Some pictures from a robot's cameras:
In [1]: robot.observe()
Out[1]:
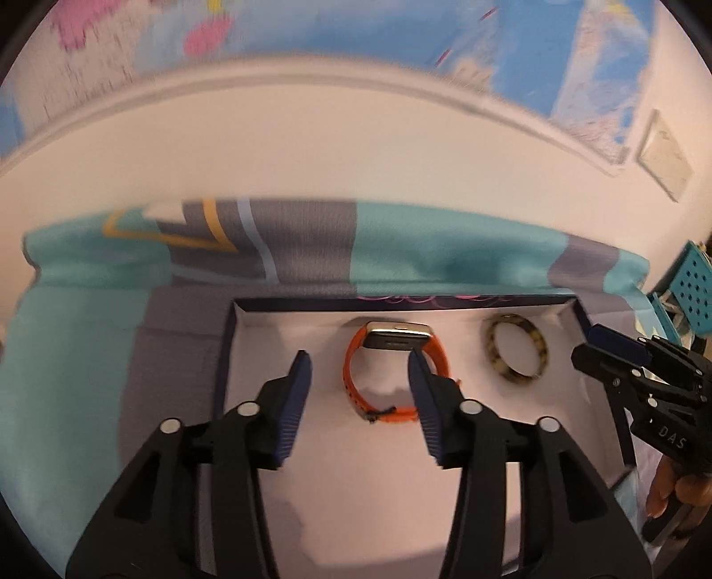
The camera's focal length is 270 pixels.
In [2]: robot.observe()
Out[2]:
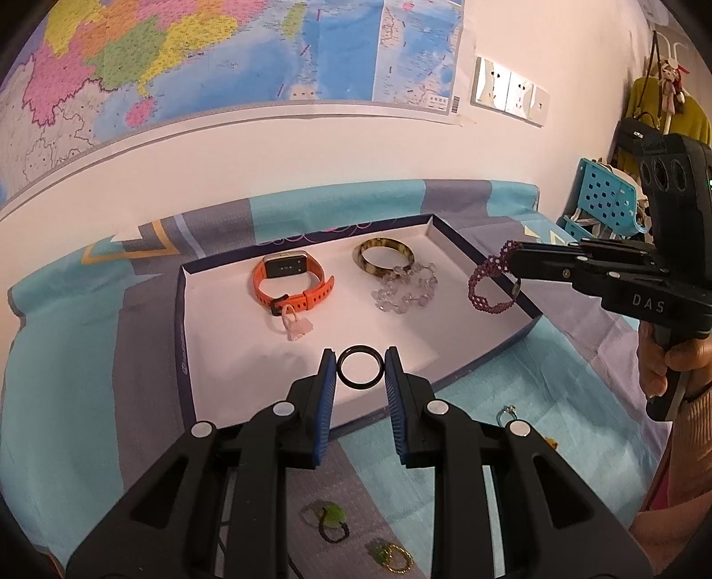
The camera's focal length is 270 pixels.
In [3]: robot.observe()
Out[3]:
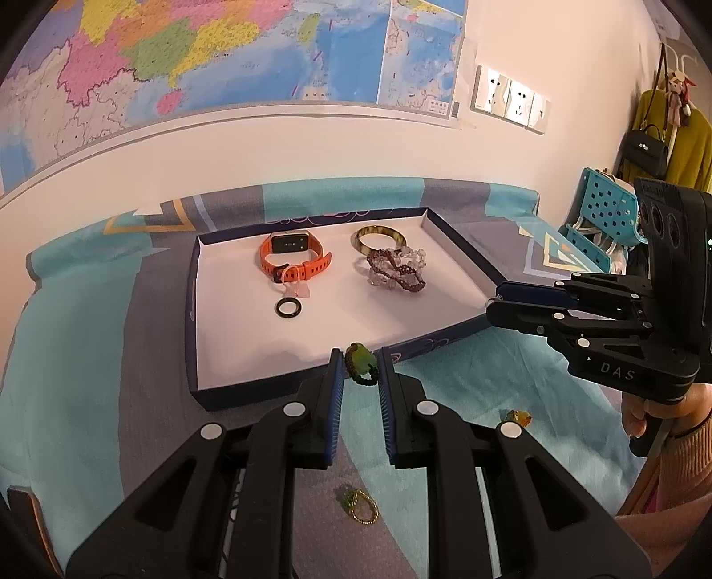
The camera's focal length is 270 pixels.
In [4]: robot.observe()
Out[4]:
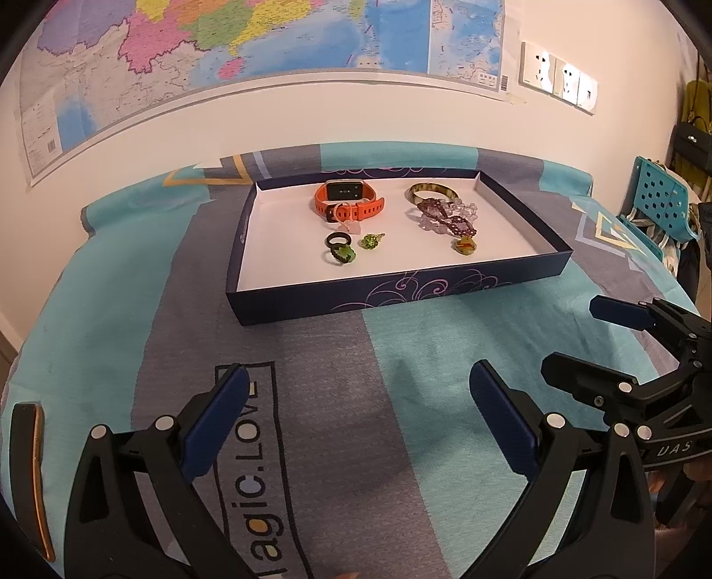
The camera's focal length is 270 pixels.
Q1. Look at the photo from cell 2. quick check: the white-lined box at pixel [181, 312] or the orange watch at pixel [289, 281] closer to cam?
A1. white-lined box

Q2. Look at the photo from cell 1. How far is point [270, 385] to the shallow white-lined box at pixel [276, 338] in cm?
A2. 8

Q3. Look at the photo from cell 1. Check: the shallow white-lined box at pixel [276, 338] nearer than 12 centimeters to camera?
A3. no

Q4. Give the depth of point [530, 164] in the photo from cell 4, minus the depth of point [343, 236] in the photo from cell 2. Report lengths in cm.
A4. 11

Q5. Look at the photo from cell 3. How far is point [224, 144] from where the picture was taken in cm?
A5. 28

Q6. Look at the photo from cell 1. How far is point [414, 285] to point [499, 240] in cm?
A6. 10

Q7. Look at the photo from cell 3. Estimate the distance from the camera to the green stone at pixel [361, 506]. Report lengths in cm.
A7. 13

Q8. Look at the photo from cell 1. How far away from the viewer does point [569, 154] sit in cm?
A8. 19

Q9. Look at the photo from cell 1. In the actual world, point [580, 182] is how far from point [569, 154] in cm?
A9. 5

